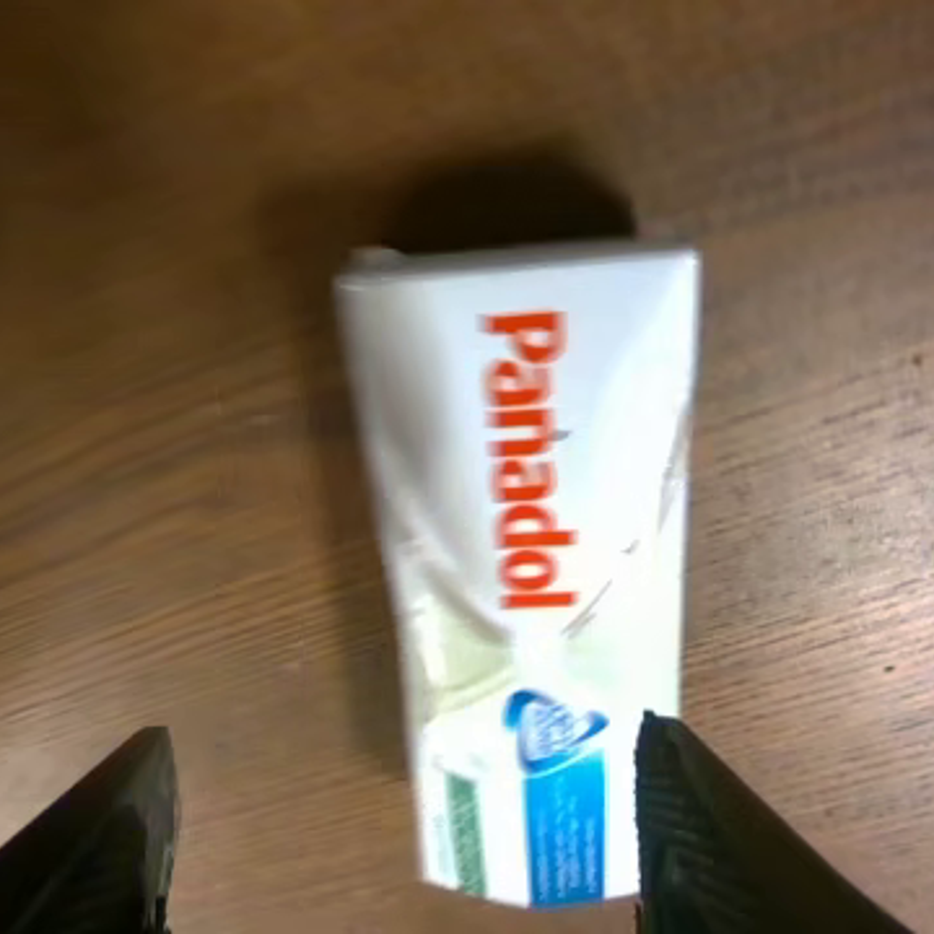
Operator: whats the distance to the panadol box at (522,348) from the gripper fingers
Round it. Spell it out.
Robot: six centimetres
